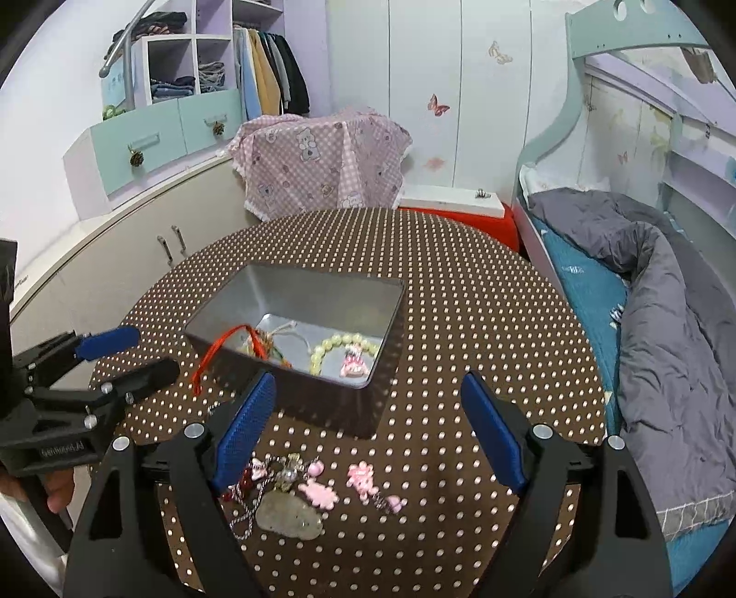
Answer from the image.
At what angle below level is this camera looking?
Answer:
40 deg.
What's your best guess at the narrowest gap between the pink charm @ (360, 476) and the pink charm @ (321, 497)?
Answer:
11 millimetres.
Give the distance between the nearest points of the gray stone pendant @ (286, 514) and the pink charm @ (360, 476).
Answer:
26 millimetres.
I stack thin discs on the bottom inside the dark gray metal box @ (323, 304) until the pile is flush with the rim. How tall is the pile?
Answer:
64 millimetres.
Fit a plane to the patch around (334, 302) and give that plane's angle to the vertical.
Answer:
1 deg.
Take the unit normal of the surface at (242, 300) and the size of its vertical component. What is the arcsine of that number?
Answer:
0 deg.
